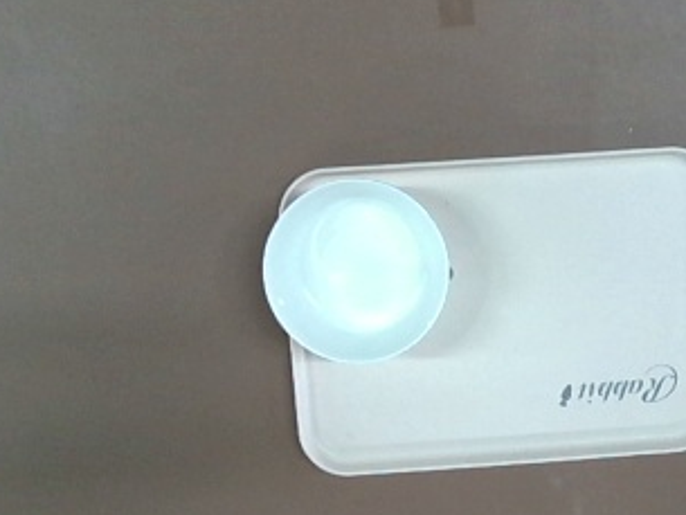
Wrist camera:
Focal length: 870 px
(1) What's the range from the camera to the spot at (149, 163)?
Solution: 61.9 centimetres
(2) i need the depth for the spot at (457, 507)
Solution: 62.9 centimetres
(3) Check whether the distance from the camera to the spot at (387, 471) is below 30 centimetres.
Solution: no
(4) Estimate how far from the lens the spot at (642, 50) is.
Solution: 58.3 centimetres
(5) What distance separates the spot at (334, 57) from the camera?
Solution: 60.1 centimetres
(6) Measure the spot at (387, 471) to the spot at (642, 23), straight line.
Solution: 36.2 centimetres
